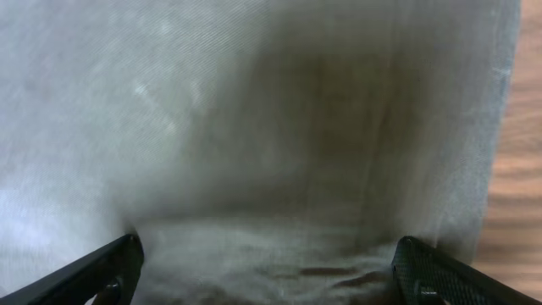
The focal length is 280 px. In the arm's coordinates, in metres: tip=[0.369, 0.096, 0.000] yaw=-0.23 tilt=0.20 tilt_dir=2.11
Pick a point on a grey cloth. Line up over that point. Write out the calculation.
Grey cloth: pixel (260, 130)
Spot straight below the gripper: (268, 248)
Gap right in the image ≈ -0.004 m
Gap up in the image ≈ 0.041 m
Image right, in the arm's axes = (cos(yaw), sin(yaw)) = (cos(-0.23), sin(-0.23)) = (0.974, -0.228)
Image up, in the arm's axes = (-sin(yaw), cos(yaw)) = (0.228, 0.974)
Move = gap right × image right + gap up × image up = -0.004 × (0.974, -0.228) + 0.041 × (0.228, 0.974) = (0.005, 0.041) m
New position = tip + move = (0.369, 0.096) + (0.005, 0.041) = (0.374, 0.137) m
Distance to move = √(0.005² + 0.041²) = 0.041 m
Lined up to begin with (within 0.02 m)? 0.041 ≥ 0.02, so no
